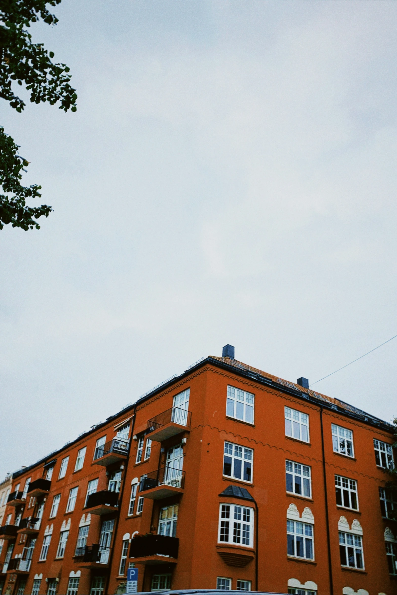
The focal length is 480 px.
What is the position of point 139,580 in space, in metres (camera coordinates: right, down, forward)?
(-2.79, 13.39, 22.66)

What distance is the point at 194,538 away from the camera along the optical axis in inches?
795

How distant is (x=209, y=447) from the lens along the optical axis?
22.4 m

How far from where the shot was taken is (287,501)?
78.1 ft

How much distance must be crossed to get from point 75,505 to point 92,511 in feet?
20.8

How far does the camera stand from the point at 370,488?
27875mm

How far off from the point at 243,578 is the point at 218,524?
237 cm

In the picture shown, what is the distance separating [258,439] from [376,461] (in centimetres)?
971

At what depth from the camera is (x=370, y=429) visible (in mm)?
30219

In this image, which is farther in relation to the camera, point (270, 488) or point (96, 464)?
point (96, 464)

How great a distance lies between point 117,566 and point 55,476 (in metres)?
16.9

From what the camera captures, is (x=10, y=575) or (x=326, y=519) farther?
(x=10, y=575)

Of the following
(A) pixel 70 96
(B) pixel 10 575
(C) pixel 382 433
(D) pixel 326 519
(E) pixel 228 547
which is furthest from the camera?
(B) pixel 10 575

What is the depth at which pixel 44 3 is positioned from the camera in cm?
1012

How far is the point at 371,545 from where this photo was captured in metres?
25.9

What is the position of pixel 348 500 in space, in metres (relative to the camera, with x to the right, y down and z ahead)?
(8.28, 11.23, 26.45)

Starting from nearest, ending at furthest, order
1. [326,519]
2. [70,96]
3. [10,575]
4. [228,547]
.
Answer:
[70,96], [228,547], [326,519], [10,575]

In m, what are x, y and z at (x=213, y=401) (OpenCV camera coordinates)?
(0.75, 5.14, 23.67)

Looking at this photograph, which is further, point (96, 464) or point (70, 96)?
point (96, 464)

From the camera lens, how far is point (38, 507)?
41719mm

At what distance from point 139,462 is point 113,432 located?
5952 millimetres

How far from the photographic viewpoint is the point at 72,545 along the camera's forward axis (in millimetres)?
32000

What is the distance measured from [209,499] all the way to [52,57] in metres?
18.4
